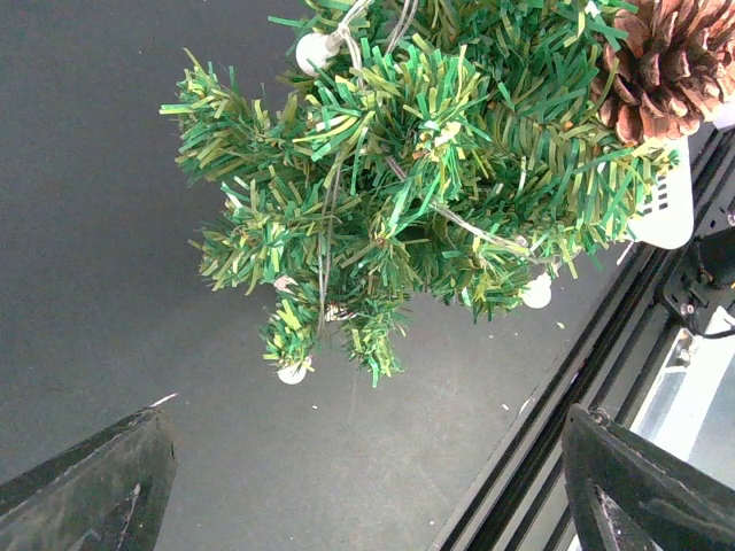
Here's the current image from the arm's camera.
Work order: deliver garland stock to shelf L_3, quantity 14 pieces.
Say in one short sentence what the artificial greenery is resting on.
The artificial greenery is on a dark grey surface.
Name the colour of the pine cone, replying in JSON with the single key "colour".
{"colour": "brown"}
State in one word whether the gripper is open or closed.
Open
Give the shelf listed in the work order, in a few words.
Shelf L_3
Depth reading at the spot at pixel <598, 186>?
0.143m
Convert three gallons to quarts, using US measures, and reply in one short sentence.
Three US gallons equal 12 US quarts.
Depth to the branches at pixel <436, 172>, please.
0.131m
